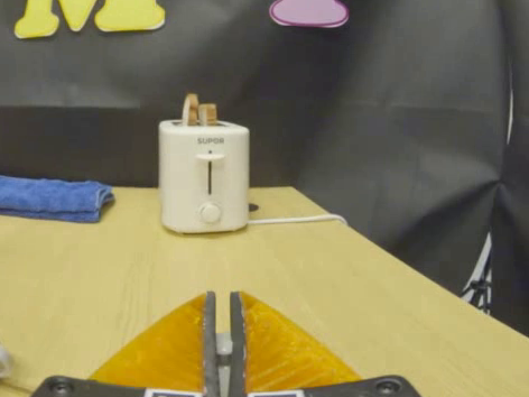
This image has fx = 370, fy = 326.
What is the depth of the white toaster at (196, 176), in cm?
53.6
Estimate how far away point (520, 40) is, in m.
0.493
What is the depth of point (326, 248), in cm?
47.6
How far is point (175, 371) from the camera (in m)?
0.083
